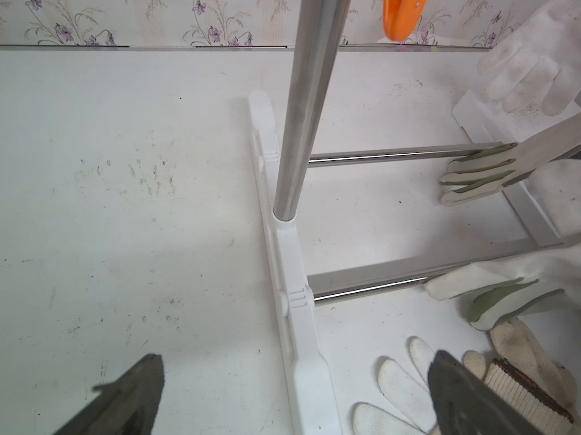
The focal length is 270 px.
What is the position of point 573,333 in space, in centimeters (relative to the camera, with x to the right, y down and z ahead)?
(33.6, 12.9, 31.3)

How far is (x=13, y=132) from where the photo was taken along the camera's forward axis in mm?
343

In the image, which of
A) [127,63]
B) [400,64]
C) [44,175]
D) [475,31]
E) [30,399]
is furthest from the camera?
[475,31]

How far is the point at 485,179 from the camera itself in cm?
33.4

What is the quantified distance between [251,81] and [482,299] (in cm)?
43.1

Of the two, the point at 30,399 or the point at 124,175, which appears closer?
the point at 30,399

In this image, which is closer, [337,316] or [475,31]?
[337,316]

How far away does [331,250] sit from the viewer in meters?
0.322

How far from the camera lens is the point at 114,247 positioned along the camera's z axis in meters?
0.292

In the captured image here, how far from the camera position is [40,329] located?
9.82 inches

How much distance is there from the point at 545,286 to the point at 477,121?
0.932 feet

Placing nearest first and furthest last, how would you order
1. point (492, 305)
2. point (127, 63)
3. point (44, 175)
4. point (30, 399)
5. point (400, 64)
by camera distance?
point (30, 399), point (492, 305), point (44, 175), point (127, 63), point (400, 64)

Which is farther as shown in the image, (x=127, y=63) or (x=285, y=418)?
(x=127, y=63)

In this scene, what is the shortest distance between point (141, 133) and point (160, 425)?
315 millimetres

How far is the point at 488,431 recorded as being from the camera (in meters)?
0.067

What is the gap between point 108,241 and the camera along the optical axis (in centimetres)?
29.4

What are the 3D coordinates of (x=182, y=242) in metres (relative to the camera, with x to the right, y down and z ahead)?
(-0.119, 0.026, 0.304)

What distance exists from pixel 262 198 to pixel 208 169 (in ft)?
0.295

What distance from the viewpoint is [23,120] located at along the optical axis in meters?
0.353

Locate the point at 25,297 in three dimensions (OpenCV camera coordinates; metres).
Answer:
(-0.247, 0.070, 0.260)

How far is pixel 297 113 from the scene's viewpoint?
162 mm

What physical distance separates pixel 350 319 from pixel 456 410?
8.38 inches

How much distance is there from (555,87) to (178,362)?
0.561m
